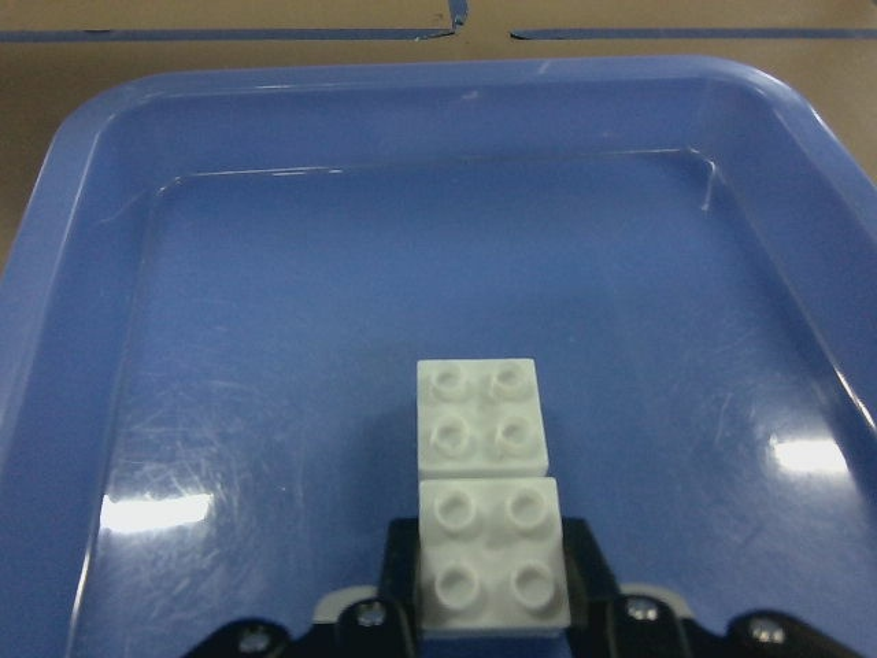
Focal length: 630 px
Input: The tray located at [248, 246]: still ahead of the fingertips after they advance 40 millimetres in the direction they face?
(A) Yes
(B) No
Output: A
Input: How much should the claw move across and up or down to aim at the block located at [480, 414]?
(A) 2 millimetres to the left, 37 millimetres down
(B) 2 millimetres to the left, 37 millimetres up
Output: B
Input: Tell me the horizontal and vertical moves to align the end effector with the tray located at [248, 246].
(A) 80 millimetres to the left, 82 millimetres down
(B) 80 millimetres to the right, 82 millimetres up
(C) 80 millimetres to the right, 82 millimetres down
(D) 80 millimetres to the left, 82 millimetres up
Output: D
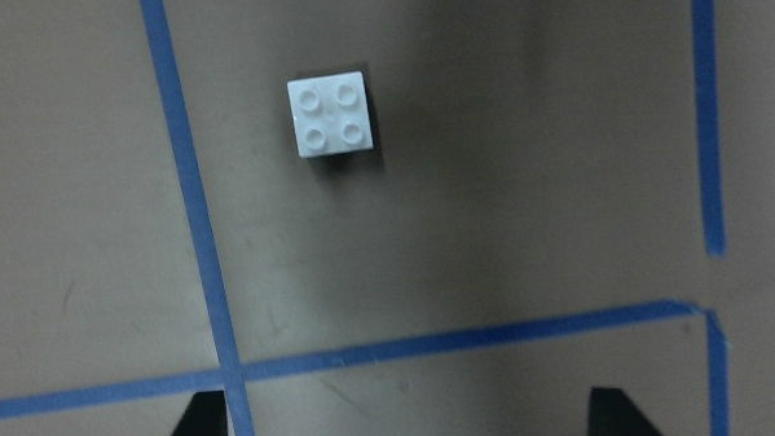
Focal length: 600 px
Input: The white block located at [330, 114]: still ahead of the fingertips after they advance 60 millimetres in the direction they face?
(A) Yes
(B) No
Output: A
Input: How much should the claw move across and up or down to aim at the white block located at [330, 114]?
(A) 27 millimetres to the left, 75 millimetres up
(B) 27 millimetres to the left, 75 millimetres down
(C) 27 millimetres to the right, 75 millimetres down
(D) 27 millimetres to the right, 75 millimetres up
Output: A
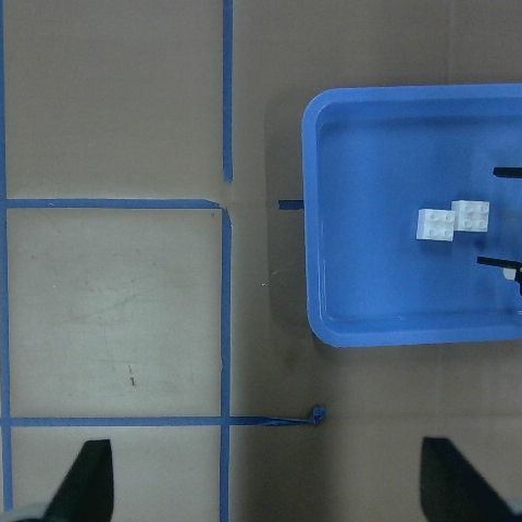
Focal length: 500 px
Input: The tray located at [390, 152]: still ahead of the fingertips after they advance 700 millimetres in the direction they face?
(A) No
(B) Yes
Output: A
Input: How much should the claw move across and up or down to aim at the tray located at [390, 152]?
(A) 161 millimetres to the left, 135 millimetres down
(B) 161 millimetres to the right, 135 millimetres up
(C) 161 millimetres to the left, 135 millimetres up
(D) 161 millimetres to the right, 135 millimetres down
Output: B
